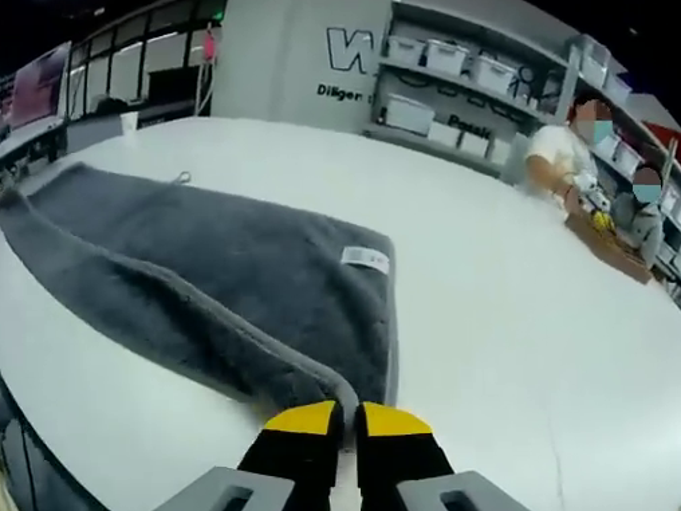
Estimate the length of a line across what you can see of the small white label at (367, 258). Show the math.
Actual span ≈ 5.0 cm
Endpoints: (342, 251), (388, 265)
Span in pixels = √((388 - 342)² + (265 - 251)²) = 48 px
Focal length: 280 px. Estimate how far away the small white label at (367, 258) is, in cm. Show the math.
Distance = focal length · actual span / span in pixels = 280 · 5.0 / 48 = 29.2 cm
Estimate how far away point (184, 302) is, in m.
0.200
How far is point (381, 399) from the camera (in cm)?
16.5
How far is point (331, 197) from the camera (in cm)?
43.7
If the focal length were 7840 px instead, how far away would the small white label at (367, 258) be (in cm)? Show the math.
Distance = focal length · actual span / span in pixels = 7840 · 5.0 / 48 = 816.7 cm
